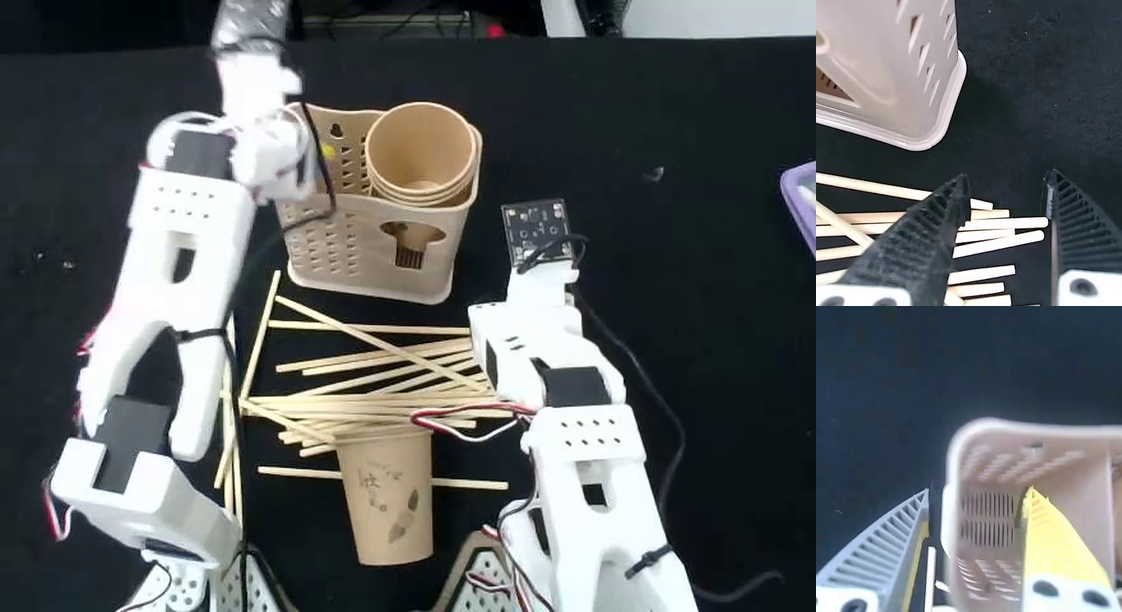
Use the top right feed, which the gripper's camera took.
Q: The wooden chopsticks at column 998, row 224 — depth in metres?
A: I'd estimate 0.180m.
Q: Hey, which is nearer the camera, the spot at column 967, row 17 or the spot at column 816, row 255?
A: The nearer one is the spot at column 816, row 255.
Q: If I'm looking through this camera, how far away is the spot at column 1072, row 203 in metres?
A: Around 0.113m.
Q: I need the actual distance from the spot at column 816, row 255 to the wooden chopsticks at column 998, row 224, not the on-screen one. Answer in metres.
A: Around 0.101m, point to point.
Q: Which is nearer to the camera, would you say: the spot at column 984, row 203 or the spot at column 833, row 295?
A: The spot at column 833, row 295, it seems.
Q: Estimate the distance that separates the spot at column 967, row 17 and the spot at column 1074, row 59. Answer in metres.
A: That's roughly 0.076m.
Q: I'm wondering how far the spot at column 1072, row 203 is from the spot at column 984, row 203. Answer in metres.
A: That's roughly 0.077m.
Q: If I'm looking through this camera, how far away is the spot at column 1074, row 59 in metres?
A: I'd estimate 0.202m.
